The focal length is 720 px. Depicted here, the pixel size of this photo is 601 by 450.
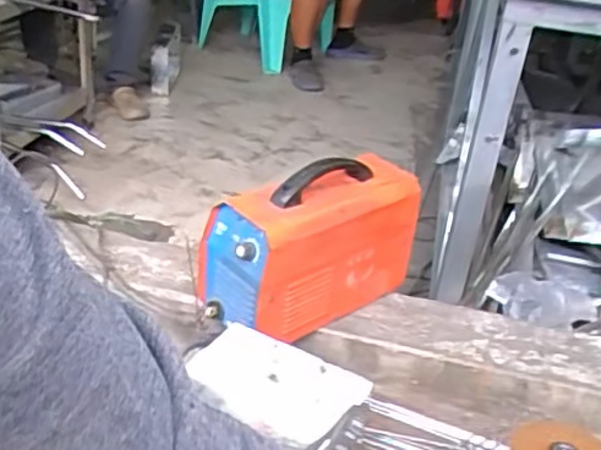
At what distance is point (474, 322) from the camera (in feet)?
3.846

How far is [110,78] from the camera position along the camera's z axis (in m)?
2.750

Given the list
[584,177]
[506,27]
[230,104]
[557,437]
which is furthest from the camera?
[230,104]

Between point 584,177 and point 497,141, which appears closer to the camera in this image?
point 497,141

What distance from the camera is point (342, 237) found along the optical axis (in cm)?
103.8

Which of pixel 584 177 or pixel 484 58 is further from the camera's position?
pixel 584 177

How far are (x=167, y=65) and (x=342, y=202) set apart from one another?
1957mm

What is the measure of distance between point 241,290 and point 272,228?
120mm

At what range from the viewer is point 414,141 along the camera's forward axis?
115.10 inches

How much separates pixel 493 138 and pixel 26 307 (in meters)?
1.212

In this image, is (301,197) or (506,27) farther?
(506,27)

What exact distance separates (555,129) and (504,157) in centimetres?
28.7

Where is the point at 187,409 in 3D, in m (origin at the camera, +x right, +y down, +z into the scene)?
(-0.031, 0.051, 0.199)

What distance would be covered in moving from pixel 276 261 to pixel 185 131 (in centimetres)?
176.2

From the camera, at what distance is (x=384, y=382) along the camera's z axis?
1.141 meters

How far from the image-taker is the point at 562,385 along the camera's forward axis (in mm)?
1074

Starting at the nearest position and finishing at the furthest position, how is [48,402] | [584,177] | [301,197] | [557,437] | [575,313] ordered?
[48,402]
[557,437]
[301,197]
[575,313]
[584,177]

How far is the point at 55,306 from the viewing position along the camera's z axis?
0.175 metres

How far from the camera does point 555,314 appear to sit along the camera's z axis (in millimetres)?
1473

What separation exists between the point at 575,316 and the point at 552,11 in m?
0.637

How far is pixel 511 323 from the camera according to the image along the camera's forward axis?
1170 millimetres

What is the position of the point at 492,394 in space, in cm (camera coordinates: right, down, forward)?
(29.3, 25.9, 110.5)

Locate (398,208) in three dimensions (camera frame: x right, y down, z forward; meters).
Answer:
(0.152, -0.026, 1.122)
